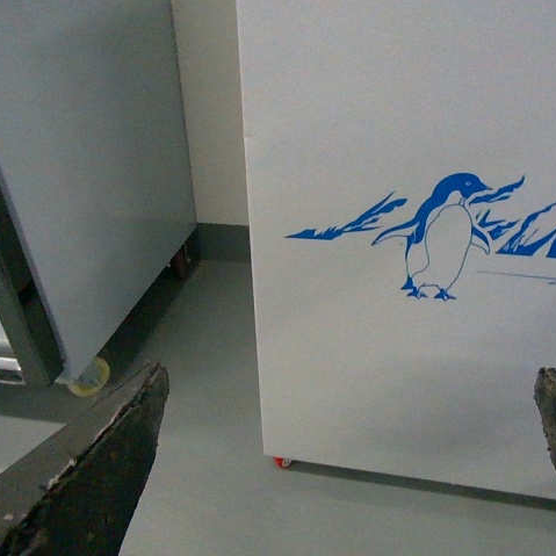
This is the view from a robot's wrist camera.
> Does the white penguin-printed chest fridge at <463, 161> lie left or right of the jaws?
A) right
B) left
A)
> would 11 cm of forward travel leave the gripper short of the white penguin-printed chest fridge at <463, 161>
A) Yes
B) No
A)
